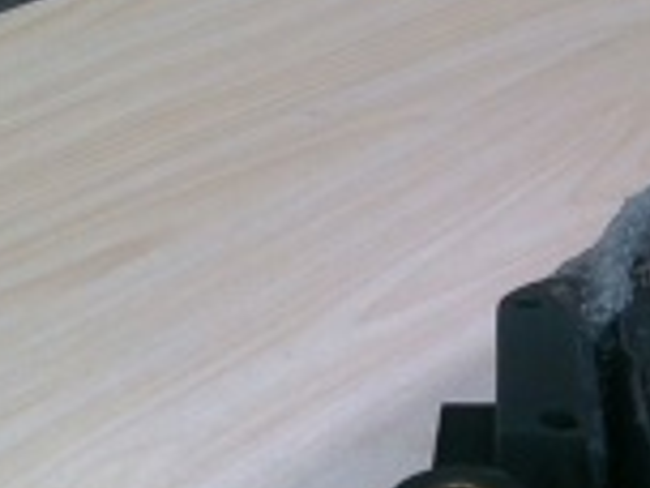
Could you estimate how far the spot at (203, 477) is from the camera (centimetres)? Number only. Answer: 23.8
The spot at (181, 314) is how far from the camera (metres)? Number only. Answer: 0.267
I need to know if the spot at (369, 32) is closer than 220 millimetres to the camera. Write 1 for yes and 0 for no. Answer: 0
